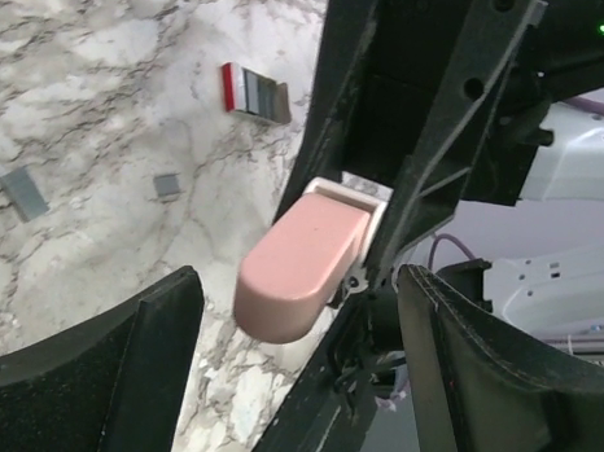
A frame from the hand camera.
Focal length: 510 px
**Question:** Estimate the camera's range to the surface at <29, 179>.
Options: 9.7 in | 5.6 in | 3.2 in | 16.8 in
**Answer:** 9.7 in

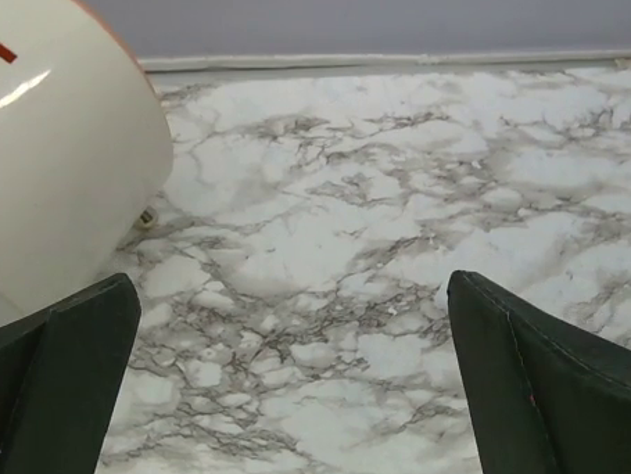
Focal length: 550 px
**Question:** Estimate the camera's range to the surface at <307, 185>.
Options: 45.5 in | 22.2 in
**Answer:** 22.2 in

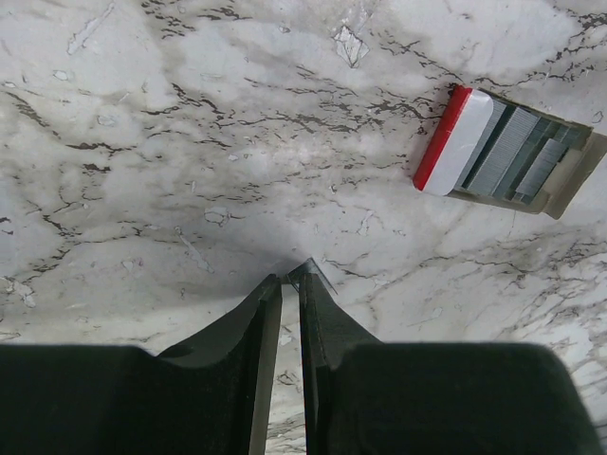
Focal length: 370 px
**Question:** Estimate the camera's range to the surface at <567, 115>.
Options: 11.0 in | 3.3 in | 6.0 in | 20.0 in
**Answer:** 6.0 in

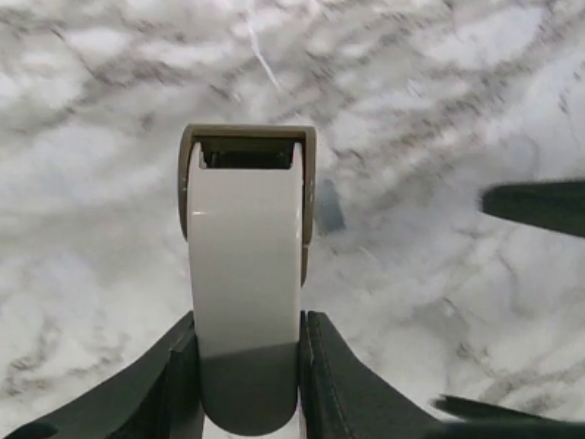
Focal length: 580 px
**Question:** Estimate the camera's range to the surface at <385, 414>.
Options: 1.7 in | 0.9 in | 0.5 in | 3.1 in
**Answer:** 3.1 in

